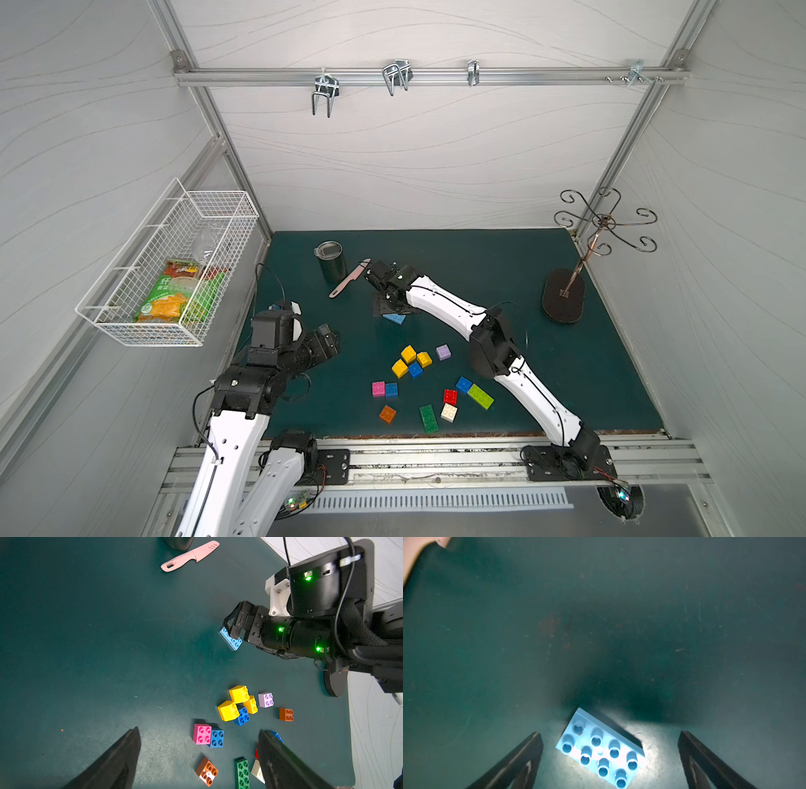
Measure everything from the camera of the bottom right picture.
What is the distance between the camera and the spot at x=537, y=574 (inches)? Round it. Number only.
4
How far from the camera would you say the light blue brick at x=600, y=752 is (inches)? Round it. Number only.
4
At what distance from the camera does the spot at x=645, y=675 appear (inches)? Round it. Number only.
4
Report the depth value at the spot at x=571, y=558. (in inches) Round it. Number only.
4
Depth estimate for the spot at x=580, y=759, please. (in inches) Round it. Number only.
4
